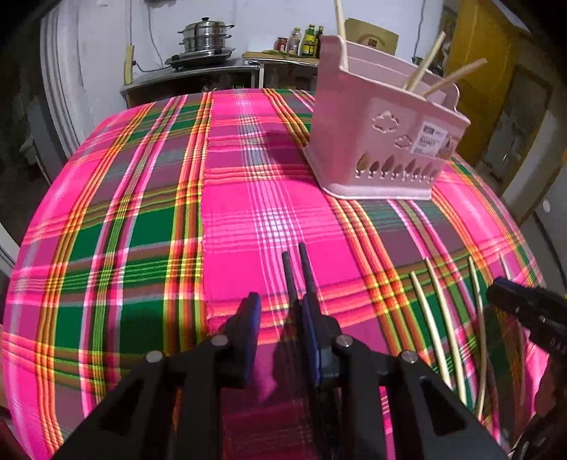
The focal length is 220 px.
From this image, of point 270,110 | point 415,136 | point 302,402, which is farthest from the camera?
point 270,110

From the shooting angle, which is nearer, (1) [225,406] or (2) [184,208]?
(1) [225,406]

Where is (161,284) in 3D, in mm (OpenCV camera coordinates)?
(-78, 27, 126)

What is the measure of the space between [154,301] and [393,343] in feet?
0.509

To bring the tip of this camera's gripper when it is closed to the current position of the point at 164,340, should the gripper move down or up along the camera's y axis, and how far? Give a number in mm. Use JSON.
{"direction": "down", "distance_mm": 23}

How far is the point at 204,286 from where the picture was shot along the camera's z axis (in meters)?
0.129

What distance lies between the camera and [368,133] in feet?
0.460

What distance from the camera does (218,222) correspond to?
0.524ft

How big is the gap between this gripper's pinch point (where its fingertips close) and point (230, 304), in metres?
0.031

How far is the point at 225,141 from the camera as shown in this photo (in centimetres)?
23.6

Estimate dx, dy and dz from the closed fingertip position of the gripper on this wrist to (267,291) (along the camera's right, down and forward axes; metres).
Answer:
(-0.008, -0.005, 0.001)

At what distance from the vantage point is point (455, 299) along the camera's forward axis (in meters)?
0.135

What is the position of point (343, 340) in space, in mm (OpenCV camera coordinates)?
(24, 37, 75)

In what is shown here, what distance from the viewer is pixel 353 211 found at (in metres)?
0.180

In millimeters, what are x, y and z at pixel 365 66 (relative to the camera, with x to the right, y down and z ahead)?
(71, -148, 126)

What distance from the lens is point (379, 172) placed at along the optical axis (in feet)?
0.577

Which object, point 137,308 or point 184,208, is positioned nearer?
point 137,308

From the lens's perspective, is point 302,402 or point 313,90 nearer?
point 302,402

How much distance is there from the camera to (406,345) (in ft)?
0.374

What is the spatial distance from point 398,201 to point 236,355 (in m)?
0.204

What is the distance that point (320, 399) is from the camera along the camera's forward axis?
9.4cm

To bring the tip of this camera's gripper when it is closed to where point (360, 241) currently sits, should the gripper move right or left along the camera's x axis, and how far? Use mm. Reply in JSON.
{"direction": "right", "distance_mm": 62}

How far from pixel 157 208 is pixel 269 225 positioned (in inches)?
3.84

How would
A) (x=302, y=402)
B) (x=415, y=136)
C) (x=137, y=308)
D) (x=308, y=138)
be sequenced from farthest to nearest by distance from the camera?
1. (x=308, y=138)
2. (x=415, y=136)
3. (x=137, y=308)
4. (x=302, y=402)

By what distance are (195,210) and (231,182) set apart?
44mm

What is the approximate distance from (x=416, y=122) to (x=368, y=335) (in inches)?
6.51

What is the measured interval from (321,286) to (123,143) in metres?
0.331
